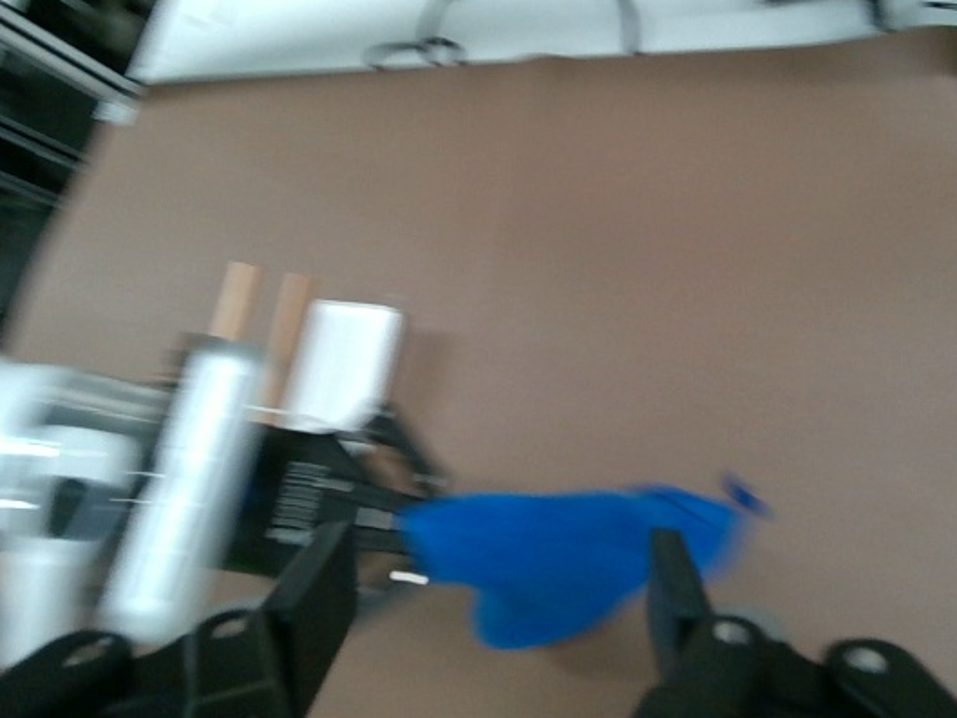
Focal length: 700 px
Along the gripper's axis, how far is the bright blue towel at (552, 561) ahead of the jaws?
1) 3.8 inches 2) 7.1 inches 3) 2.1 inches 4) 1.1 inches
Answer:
3
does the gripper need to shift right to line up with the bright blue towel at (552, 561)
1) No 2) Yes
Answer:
2
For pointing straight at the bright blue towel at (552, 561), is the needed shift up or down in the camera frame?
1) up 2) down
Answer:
2
